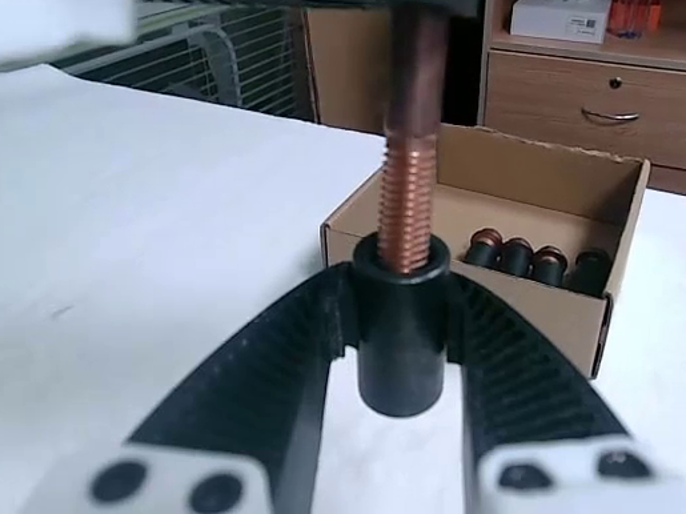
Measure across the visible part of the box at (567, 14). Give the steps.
True size ≈ 18.7 cm
Opposite edges: (513, 10), (607, 18)
Size in pixels = √((607 - 513)² + (18 - 10)²) = 94 px
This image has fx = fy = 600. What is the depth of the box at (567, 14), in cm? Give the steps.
Distance = focal length × true size / size in pixels = 600 × 18.7 / 94 = 119.4 cm
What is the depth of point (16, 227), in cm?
40.6
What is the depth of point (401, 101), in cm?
11.3
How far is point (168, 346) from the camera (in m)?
0.309
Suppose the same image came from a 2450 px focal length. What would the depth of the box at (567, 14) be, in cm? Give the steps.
Distance = focal length × true size / size in pixels = 2450 × 18.7 / 94 = 487.4 cm
